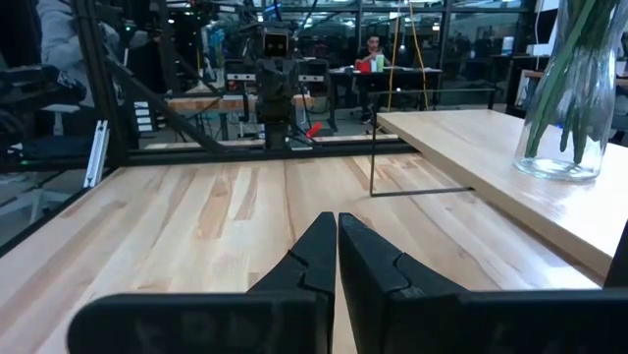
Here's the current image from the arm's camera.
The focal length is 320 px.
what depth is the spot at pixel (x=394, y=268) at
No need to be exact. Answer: It's about 7 centimeters away.
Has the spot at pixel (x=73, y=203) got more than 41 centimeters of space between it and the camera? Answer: yes
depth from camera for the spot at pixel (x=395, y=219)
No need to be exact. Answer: The camera is 48 centimeters from the spot at pixel (x=395, y=219).
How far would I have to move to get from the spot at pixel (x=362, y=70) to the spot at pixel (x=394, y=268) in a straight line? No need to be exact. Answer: About 379 centimeters apart.
